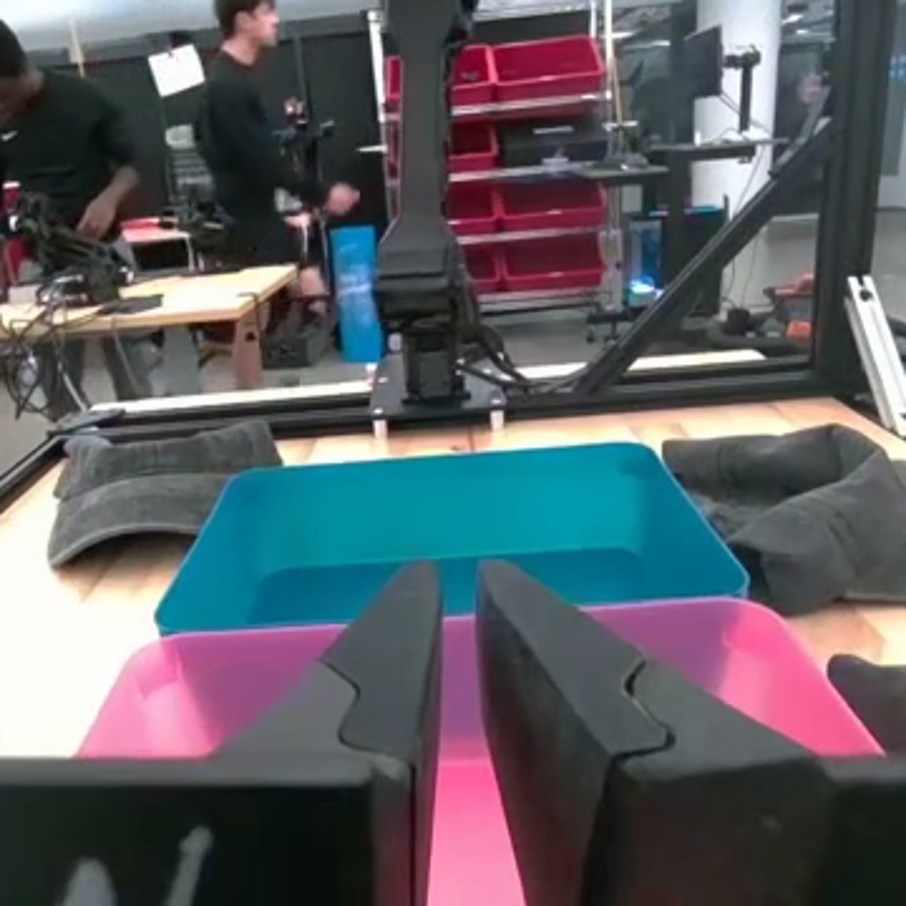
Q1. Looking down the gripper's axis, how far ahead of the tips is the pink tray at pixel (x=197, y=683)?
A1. Close to 19.7cm.

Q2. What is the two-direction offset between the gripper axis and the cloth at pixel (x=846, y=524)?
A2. Move the gripper 23.6cm to the right and 12.5cm down.

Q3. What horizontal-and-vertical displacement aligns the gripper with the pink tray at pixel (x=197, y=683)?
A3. About 9.2cm to the left and 15.2cm down.

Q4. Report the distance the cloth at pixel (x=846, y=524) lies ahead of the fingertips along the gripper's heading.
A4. 30.2cm or so.

